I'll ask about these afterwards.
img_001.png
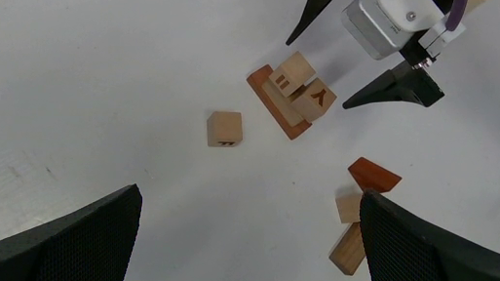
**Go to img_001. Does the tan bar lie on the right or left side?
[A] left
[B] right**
[B]

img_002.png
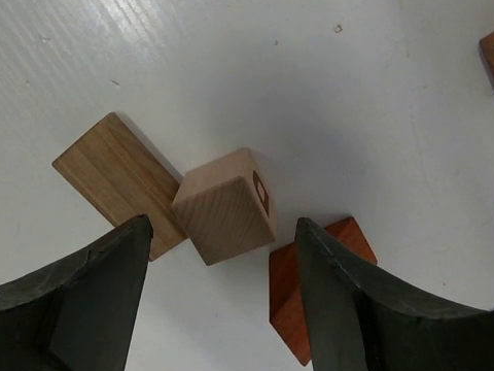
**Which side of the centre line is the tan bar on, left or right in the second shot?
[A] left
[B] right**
[A]

